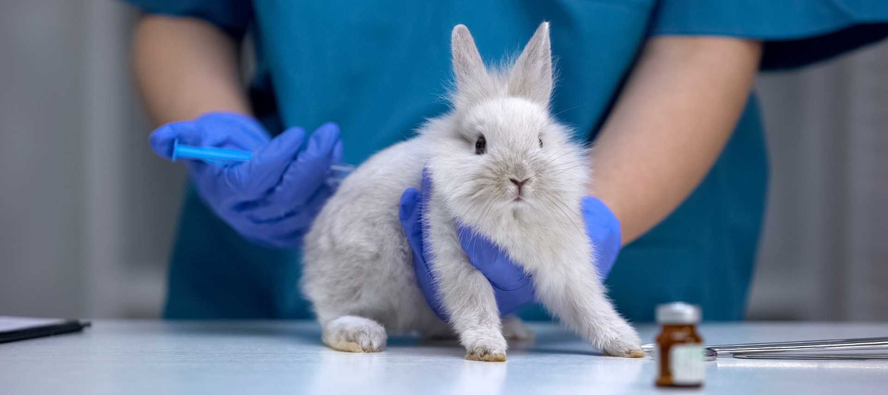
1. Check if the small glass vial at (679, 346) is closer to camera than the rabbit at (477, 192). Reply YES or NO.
YES
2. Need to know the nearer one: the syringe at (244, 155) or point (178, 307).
The syringe at (244, 155)
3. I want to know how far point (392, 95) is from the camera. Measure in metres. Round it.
About 1.00 metres
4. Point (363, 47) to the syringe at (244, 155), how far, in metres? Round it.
About 0.18 metres
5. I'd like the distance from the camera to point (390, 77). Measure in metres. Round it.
About 1.01 metres
